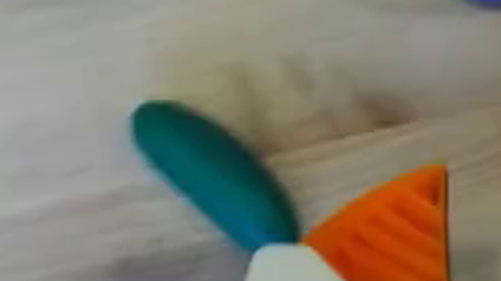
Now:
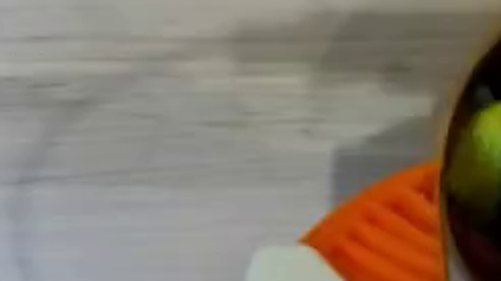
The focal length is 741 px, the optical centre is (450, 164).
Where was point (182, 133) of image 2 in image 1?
out of view
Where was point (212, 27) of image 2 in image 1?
out of view
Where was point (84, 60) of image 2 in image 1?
out of view
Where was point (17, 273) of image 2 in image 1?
[36, 91]
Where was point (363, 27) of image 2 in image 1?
out of view
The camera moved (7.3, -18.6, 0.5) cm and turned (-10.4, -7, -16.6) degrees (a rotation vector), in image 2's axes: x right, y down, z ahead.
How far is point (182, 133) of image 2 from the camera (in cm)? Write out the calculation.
In image 1: out of view, so can't triangulate
Depth: about 33.2 cm
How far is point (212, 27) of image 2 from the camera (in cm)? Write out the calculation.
In image 1: out of view, so can't triangulate
Depth: about 33.1 cm
